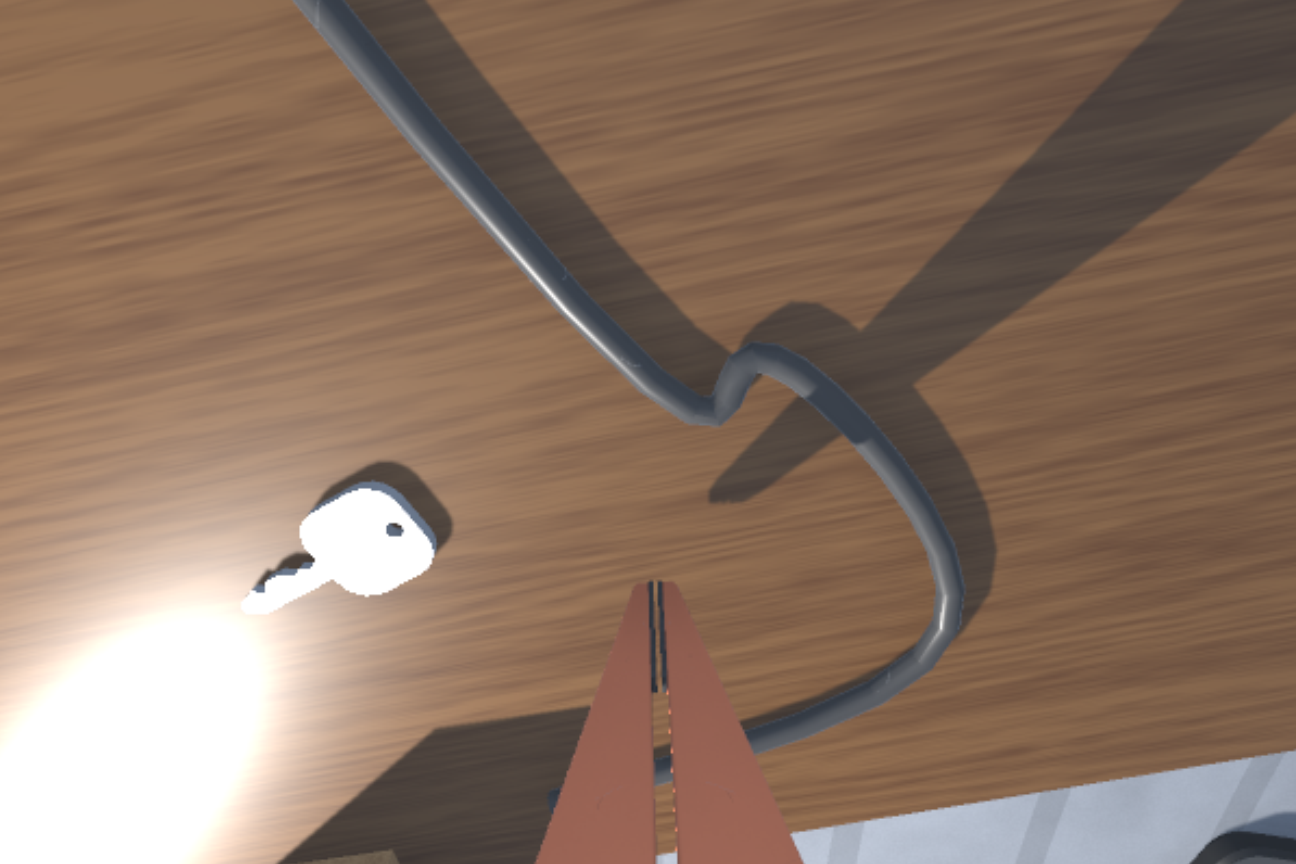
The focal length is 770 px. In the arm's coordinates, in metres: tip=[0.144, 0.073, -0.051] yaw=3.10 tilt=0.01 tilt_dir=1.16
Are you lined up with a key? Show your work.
Key: pixel (352, 548)
Spot straight below the gripper: (654, 556)
Error right in the picture: about -0.067 m
Error up in the picture: about 0.008 m
Picture right, in the arm's axes = (cos(yaw), sin(yaw)) = (cos(3.10), sin(3.10)) = (-0.999, 0.042)
Picture up, in the arm's axes = (-sin(yaw), cos(yaw)) = (-0.042, -0.999)
Move = error right * picture right + error up * picture up = -0.067 * (-0.999, 0.042) + 0.008 * (-0.042, -0.999) = (0.067, -0.011) m
New position = tip + move = (0.144, 0.073) + (0.067, -0.011) = (0.211, 0.062) m
Distance to move = sqrt(0.067^2 + (-0.011)^2) = 0.068 m
Lined up (within 0.02 m)? 0.068 >= 0.02, so no
